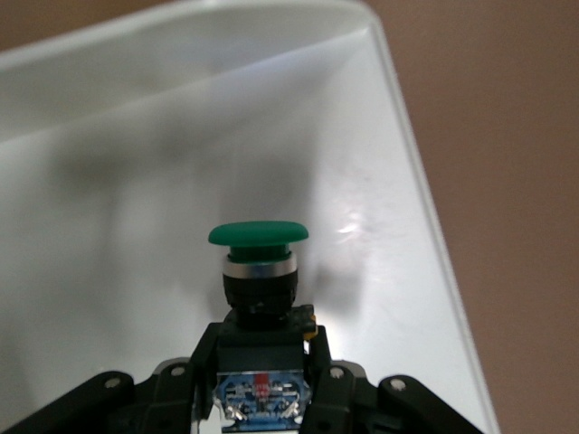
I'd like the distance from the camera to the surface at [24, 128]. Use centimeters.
Around 16 centimeters

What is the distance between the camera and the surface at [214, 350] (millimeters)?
Around 140 millimeters

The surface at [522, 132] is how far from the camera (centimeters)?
Around 19 centimeters

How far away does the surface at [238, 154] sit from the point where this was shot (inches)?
Around 7 inches

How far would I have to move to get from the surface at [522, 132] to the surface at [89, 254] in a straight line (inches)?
Around 9 inches

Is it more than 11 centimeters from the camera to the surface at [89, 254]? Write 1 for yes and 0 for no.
1

